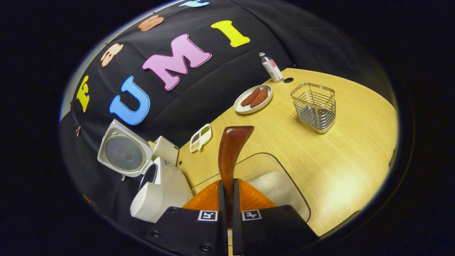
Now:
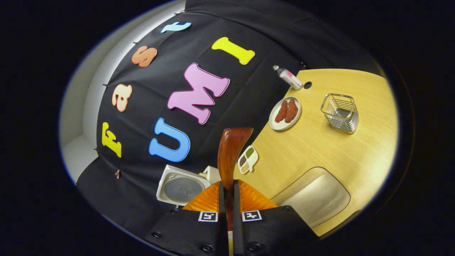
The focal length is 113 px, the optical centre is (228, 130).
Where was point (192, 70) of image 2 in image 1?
[180, 40]
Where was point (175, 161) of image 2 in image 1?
[130, 124]
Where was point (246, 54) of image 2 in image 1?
[241, 39]
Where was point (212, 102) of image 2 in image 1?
[185, 71]
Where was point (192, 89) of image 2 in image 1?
[171, 55]
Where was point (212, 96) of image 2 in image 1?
[187, 65]
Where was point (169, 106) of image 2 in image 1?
[143, 67]
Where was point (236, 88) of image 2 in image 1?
[215, 65]
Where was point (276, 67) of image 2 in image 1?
[261, 54]
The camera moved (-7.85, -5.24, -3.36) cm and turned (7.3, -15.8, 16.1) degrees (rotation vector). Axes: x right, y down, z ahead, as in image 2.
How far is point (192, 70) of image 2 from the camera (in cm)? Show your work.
Same point in image 1: (180, 40)
Lens distortion: too large to triangulate
Estimated depth: about 59.4 cm
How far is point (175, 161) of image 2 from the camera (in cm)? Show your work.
Same point in image 1: (130, 124)
Lens distortion: too large to triangulate
Estimated depth: about 75.2 cm
